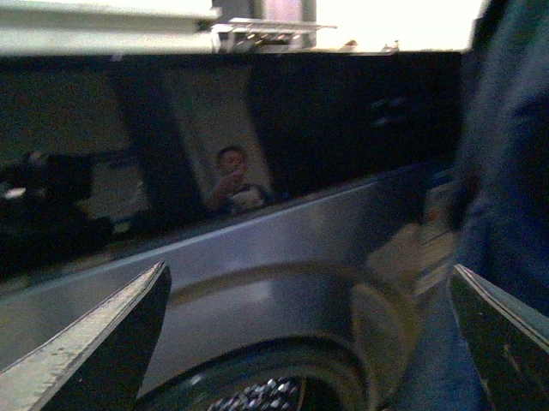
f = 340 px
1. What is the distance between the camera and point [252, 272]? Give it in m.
0.257m
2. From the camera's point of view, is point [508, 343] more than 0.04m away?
yep
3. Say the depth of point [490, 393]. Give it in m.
0.083m
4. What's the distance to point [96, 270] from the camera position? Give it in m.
0.198m
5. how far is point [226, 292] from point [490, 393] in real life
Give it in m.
0.192m
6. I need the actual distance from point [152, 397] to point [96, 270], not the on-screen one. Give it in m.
0.125m
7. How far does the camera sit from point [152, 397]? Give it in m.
0.259m
